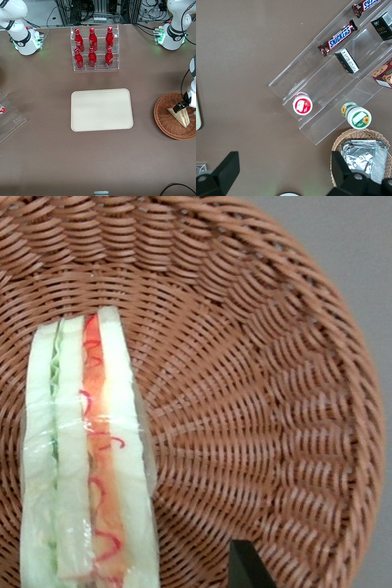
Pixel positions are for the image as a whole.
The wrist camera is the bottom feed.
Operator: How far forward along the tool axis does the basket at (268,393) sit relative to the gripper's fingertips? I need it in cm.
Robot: About 10.1 cm, forward only.
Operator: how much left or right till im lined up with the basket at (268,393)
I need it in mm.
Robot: Just about 90 mm to the right.
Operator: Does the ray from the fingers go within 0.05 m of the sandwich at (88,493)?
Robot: yes
